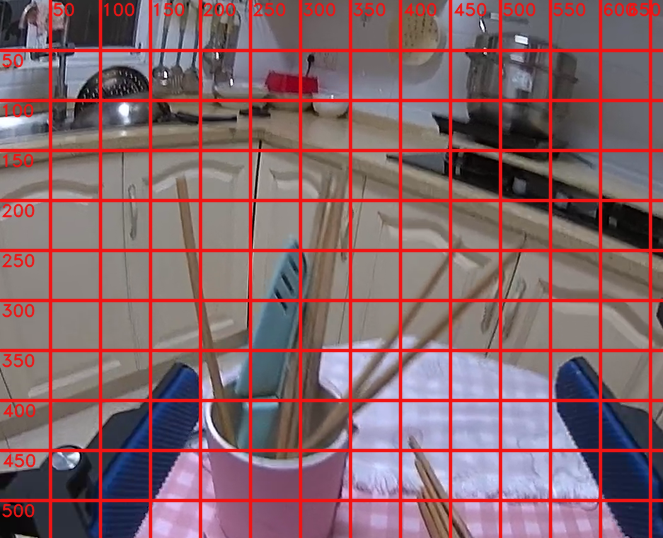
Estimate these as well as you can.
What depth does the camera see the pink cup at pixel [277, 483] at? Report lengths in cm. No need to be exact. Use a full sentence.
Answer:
Measured from the camera, the pink cup at pixel [277, 483] is 20 cm away.
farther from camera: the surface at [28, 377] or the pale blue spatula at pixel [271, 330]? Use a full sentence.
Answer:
From the camera's viewpoint, the farther of the surface at [28, 377] and the pale blue spatula at pixel [271, 330] is the surface at [28, 377].
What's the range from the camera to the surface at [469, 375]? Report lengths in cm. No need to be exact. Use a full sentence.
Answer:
In this image, the depth of the surface at [469, 375] is roughly 44 cm.
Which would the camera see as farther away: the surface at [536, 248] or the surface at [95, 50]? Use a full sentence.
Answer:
Of the surface at [536, 248] and the surface at [95, 50], the one farther from the camera is the surface at [95, 50].
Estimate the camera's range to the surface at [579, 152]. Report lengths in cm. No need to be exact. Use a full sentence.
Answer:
The camera sees the surface at [579, 152] at a depth of 115 cm.
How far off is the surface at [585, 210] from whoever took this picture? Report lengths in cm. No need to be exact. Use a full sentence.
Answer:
The camera is separated from the surface at [585, 210] by 87 cm.
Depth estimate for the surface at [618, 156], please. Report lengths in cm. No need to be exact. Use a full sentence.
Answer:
Measured from the camera, the surface at [618, 156] is 107 cm away.
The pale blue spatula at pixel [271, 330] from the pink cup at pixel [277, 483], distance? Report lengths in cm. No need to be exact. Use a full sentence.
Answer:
The Euclidean distance from the pale blue spatula at pixel [271, 330] to the pink cup at pixel [277, 483] measures 9 cm.
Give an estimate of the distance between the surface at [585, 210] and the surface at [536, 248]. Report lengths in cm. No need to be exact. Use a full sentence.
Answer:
The vector from the surface at [585, 210] to the surface at [536, 248] has a length of 23 cm.
